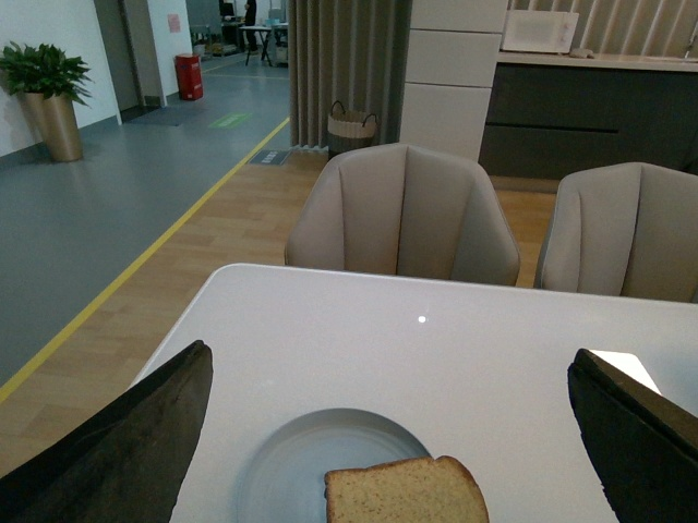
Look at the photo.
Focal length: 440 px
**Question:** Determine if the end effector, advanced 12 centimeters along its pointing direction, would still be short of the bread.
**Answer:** Yes.

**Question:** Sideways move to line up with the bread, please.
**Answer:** Right 6 centimeters.

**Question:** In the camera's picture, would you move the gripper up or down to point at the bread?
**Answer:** Down.

